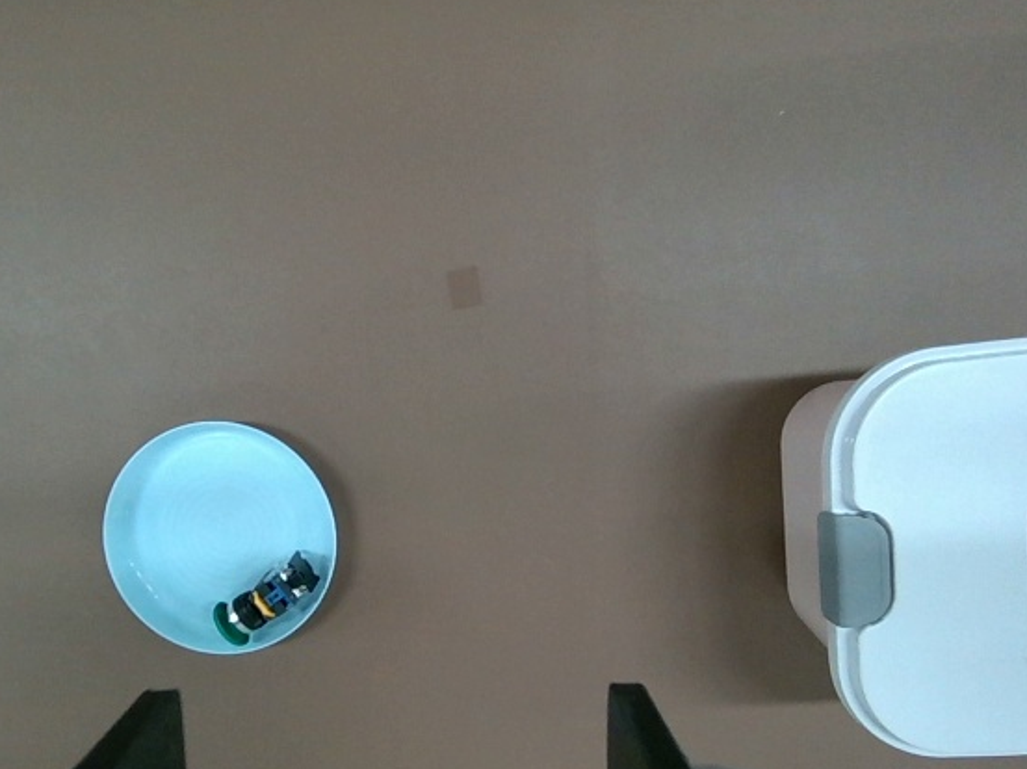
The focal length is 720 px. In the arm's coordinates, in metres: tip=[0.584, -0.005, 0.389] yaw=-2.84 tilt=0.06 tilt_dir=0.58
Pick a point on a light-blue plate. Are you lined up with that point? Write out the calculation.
Light-blue plate: pixel (214, 504)
Spot straight below the gripper: (462, 456)
Gap right in the picture ≈ -0.199 m
Gap up in the picture ≈ -0.037 m
Picture right, in the arm's axes = (cos(yaw), sin(yaw)) = (cos(-2.84), sin(-2.84)) = (-0.955, -0.297)
Picture up, in the arm's axes = (-sin(yaw), cos(yaw)) = (0.297, -0.955)
Move = gap right * picture right + gap up * picture up = -0.199 * (-0.955, -0.297) + (-0.037) * (0.297, -0.955) = (0.179, 0.094) m
New position = tip + move = (0.584, -0.005) + (0.179, 0.094) = (0.763, 0.089) m
Length of the move = sqrt(0.179^2 + 0.094^2) = 0.202 m
Lined up (within 0.02 m)? 0.202 >= 0.02, so no
